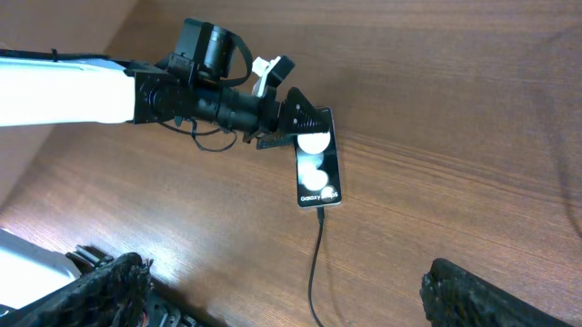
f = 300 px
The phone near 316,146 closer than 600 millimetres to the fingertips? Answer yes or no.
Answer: yes
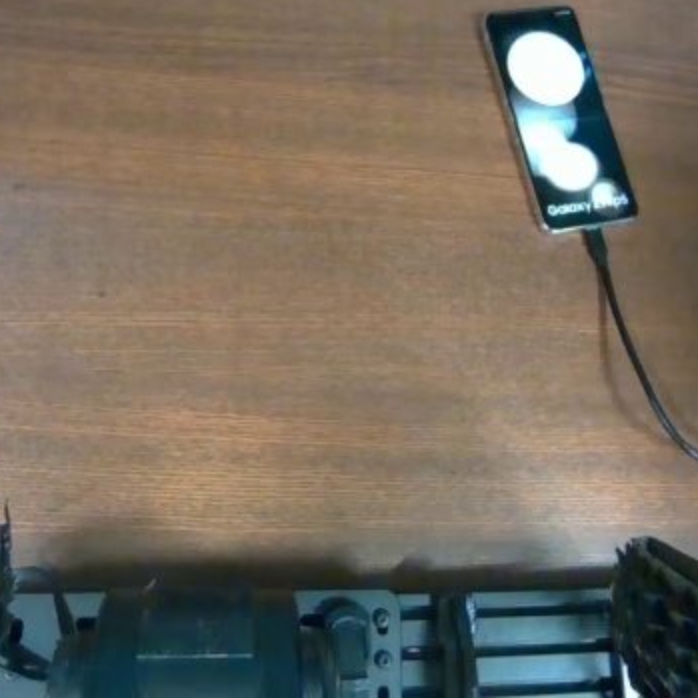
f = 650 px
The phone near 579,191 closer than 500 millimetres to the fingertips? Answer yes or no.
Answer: yes
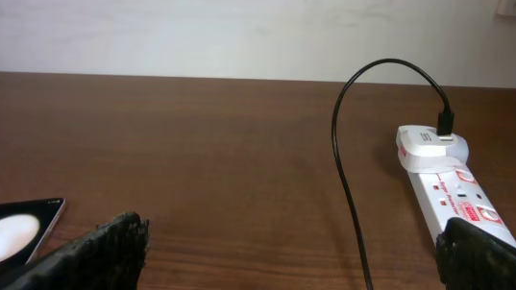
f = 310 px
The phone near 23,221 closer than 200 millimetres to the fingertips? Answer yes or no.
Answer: no
